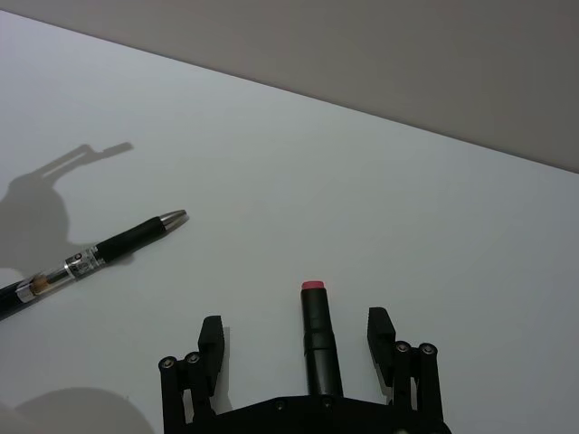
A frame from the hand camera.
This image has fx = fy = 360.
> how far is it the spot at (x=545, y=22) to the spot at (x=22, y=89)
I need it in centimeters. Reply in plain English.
Somewhere around 40.9 centimetres.
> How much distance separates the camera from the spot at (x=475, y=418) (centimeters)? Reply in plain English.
16.8 centimetres, roughly.
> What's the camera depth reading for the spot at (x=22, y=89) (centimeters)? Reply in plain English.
Around 31.9 centimetres.
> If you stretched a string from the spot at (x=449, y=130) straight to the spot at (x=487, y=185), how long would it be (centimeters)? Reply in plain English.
That's roughly 6.0 centimetres.
